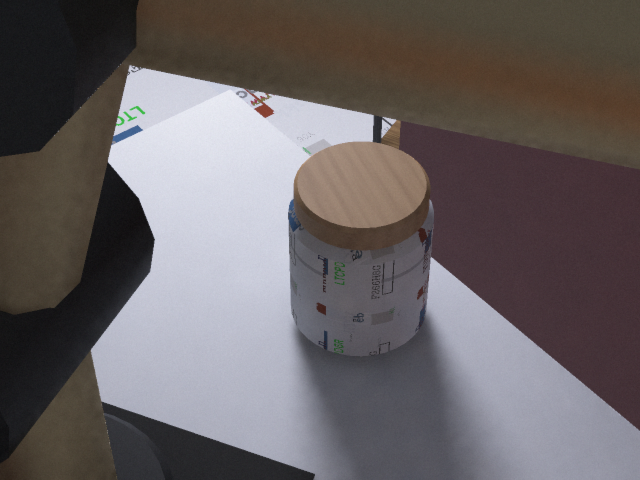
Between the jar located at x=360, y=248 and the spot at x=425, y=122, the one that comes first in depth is the spot at x=425, y=122.
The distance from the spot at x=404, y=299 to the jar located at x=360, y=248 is 1.9 inches.
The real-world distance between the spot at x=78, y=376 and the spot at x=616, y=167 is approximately 17.6 inches.
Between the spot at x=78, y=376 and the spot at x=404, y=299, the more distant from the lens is the spot at x=404, y=299.
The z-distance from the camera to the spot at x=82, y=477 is 19.5 inches.
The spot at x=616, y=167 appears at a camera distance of 31.4 inches.
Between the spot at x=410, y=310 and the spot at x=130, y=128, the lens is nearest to the spot at x=410, y=310.
